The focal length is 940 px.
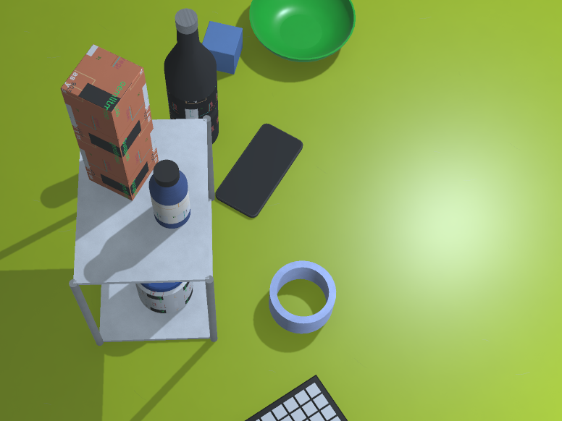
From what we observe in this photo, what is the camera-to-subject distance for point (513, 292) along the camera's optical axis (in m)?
1.424

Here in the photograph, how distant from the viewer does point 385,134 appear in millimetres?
1533

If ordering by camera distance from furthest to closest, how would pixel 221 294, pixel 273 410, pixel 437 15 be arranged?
pixel 437 15
pixel 221 294
pixel 273 410

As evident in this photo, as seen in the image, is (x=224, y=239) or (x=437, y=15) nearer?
(x=224, y=239)

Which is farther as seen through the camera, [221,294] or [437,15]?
[437,15]

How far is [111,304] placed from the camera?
1382 millimetres

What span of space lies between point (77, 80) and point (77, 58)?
58.4 centimetres

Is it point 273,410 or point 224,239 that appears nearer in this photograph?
point 273,410

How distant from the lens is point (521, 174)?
1.511m

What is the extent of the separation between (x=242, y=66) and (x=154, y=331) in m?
0.484

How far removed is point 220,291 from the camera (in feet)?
4.611

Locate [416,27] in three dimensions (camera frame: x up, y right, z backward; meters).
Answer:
(0.318, 0.235, -1.626)

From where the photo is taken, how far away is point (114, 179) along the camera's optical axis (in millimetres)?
1161

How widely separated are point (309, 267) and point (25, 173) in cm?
47.7

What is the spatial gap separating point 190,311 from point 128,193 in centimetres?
27.3

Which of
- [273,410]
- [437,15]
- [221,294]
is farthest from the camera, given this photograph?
[437,15]

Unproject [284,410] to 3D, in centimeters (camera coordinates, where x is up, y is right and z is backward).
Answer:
(-28.2, 0.5, -131.6)

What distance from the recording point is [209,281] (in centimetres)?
115.2

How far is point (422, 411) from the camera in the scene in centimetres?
134.0

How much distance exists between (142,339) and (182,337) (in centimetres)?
5.8

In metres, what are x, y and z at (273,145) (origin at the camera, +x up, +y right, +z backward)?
(0.106, -0.012, -1.506)

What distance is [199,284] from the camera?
1.401 metres

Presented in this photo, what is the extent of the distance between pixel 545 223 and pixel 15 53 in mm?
914
